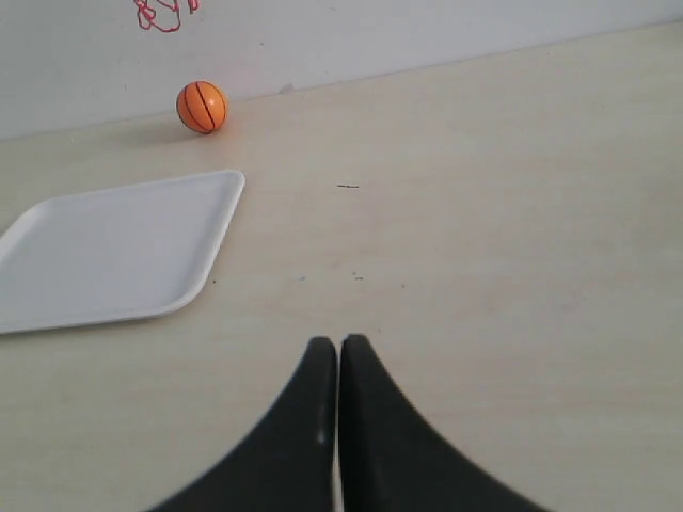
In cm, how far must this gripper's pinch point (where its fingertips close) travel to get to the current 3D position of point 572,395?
20.2

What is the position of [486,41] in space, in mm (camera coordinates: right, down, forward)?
(173, -229, 627)

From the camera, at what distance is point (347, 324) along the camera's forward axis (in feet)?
1.148

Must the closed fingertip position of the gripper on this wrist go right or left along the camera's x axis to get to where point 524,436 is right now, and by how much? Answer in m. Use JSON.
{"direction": "right", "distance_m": 0.092}

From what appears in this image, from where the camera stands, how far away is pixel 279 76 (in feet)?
2.236

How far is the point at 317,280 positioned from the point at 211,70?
41.2 centimetres

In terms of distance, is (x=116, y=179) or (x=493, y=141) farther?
(x=116, y=179)

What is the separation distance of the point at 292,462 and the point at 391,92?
58.1 centimetres

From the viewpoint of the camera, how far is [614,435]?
0.253 meters

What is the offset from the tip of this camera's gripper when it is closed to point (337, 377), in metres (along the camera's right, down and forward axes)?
(0.000, -0.005, -0.021)

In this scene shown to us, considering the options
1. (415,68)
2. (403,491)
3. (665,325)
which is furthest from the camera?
(415,68)

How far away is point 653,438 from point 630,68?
0.400m

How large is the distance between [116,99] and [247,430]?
57.8 centimetres

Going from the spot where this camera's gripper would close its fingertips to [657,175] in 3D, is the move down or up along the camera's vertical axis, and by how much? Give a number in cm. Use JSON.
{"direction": "up", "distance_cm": 7.5}

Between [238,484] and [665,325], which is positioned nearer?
[238,484]

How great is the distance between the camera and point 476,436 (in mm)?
270

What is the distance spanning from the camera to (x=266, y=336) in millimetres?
360

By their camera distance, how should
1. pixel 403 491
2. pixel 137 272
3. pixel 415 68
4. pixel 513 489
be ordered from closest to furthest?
pixel 403 491, pixel 513 489, pixel 137 272, pixel 415 68

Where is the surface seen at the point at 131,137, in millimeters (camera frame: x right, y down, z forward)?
(-276, -129, 702)

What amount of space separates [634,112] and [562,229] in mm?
170

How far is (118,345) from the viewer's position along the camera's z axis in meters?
0.391

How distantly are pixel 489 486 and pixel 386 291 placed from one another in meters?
0.301

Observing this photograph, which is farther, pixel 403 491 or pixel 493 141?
pixel 493 141

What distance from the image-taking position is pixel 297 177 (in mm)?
515

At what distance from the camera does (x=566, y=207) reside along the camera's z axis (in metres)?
0.387

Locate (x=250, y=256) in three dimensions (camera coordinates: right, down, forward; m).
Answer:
(-0.074, 0.018, 0.434)

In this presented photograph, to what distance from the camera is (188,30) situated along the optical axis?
2.145 ft
